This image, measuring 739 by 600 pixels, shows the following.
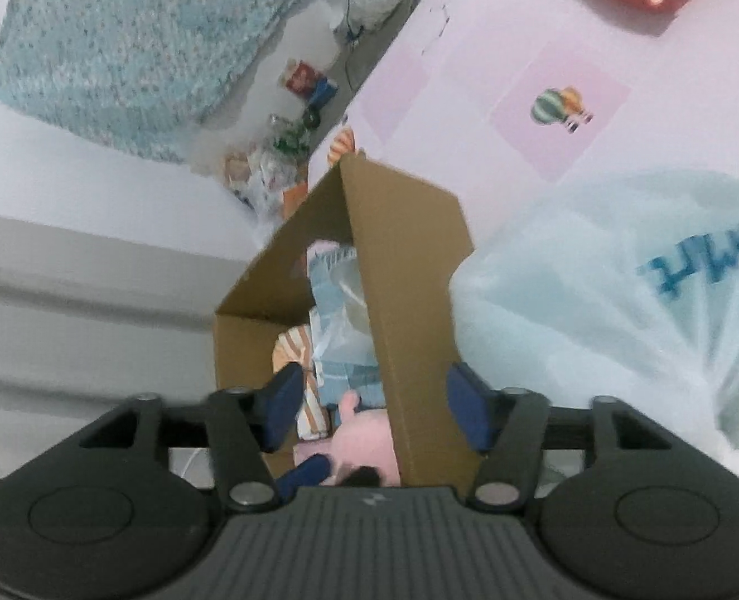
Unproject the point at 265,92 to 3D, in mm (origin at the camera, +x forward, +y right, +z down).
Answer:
(1574, -445, -872)

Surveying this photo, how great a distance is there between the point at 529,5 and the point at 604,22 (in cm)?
9.4

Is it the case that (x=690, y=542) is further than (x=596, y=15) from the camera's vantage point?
No

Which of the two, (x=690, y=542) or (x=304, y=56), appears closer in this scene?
(x=690, y=542)

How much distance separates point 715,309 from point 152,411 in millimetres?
214

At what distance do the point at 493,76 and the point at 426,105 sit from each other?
0.09 m

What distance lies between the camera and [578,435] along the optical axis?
78 millimetres

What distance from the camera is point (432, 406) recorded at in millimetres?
214

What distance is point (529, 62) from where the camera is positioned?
1.051ft

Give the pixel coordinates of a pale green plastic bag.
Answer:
[620, 291]

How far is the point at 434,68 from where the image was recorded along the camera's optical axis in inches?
16.29

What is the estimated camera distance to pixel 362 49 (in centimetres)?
137.6

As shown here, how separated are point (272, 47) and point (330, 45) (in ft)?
0.78

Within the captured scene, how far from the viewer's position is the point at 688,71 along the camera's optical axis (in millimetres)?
204

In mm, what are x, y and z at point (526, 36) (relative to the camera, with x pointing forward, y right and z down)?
(322, 150, -252)

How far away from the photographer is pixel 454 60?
0.39 meters

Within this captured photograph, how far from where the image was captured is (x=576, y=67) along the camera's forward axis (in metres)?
0.28
